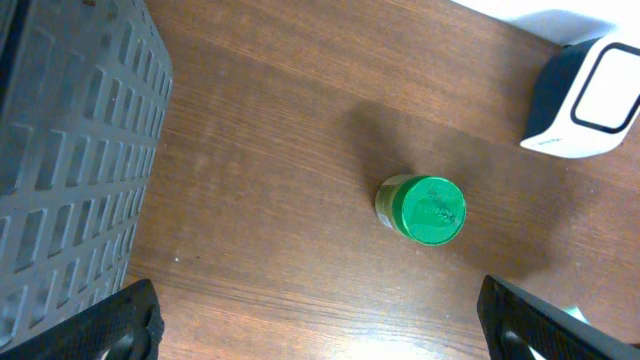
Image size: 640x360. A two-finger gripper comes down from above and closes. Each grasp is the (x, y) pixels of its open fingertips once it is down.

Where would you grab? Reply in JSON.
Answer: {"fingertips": [[409, 248], [428, 167]]}

